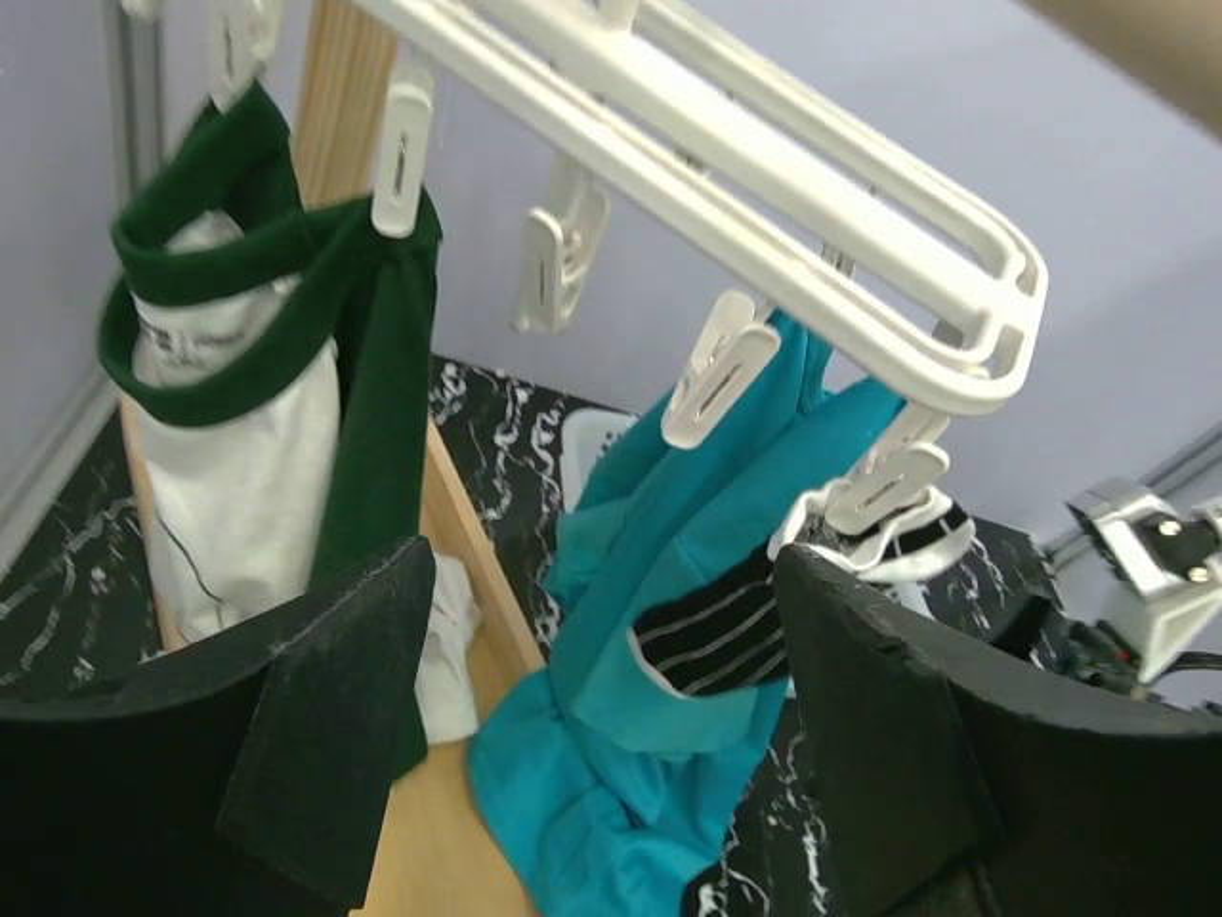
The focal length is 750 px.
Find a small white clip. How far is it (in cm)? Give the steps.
Location: (409, 94)
Endpoints: (390, 235), (415, 61)
Span in pixels = √((415 − 390)² + (235 − 61)²) = 176 px
Physical span ≈ 5.8 cm
Distance from the camera = focal length × physical span / span in pixels = 750 × 5.8 / 176 = 24.7 cm
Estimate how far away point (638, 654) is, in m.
0.400
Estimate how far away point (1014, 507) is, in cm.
100.3
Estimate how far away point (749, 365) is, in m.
0.224
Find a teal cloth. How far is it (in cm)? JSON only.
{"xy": [608, 782], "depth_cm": 51.5}
